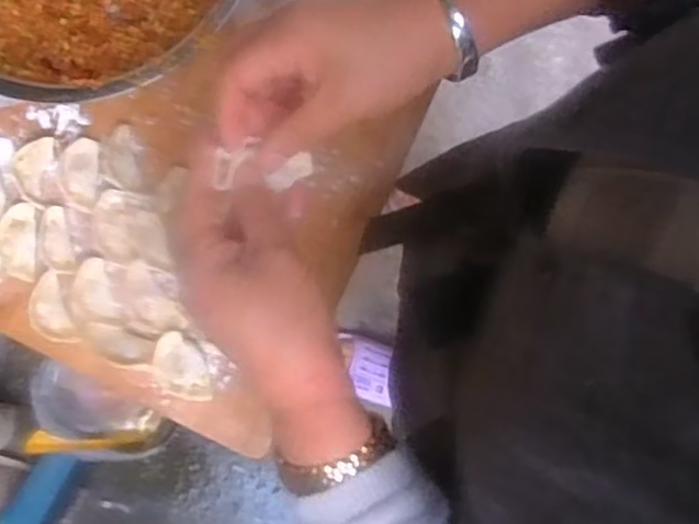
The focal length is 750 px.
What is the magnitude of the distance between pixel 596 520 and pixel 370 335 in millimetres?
1189

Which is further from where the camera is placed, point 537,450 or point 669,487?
point 537,450

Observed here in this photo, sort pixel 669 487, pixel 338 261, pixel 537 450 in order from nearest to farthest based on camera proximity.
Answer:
pixel 669 487, pixel 537 450, pixel 338 261

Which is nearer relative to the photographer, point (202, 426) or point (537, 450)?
point (537, 450)

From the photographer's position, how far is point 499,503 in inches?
11.86

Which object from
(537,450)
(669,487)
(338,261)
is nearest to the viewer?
(669,487)

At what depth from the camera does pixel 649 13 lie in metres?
0.387

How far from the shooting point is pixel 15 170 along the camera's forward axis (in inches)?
21.84

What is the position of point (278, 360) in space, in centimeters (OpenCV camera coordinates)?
(-3.5, 4.5, 36.0)

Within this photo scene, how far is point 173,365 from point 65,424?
2.001ft

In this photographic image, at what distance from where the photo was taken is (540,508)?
27.8 centimetres

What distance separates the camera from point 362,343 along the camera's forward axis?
1.426 meters

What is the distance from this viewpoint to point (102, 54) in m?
0.542

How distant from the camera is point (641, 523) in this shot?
0.238 meters

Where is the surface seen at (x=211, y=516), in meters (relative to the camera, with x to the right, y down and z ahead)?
(-0.263, 0.462, 1.421)

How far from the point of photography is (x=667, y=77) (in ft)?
0.908

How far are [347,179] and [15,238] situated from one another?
0.268 meters

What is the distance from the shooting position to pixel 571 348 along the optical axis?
0.270 meters

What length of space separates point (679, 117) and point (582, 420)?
10.5 cm

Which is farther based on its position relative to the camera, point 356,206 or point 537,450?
point 356,206

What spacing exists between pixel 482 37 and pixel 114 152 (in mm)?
319

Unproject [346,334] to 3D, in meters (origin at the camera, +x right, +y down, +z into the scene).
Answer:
(-0.015, 0.129, 1.432)

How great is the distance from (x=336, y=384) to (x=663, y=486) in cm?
16.0
